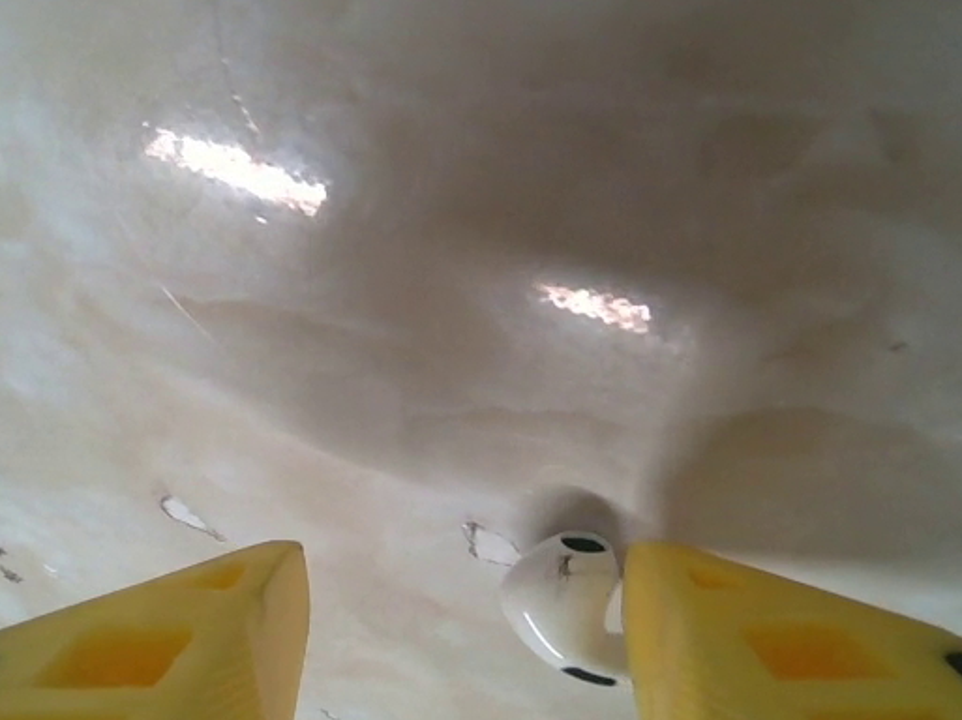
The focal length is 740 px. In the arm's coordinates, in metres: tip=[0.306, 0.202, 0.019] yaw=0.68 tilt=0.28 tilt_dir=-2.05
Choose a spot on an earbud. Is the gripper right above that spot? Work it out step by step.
Earbud: pixel (559, 589)
Spot straight below the gripper: (485, 514)
Error right in the image ≈ 0.012 m
Error up in the image ≈ -0.001 m
Image right, in the arm's axes = (cos(yaw), sin(yaw)) = (cos(0.68), sin(0.68)) = (0.778, 0.629)
Image up, in the arm's axes = (-sin(yaw), cos(yaw)) = (-0.629, 0.778)
Move = error right * image right + error up * image up = 0.012 * (0.778, 0.629) + (-0.001) * (-0.629, 0.778) = (0.010, 0.007) m
New position = tip + move = (0.306, 0.202) + (0.010, 0.007) = (0.316, 0.209) m
Distance to move = sqrt(0.010^2 + 0.007^2) = 0.012 m
Lined up (within 0.02 m)? 0.012 < 0.02, so yes
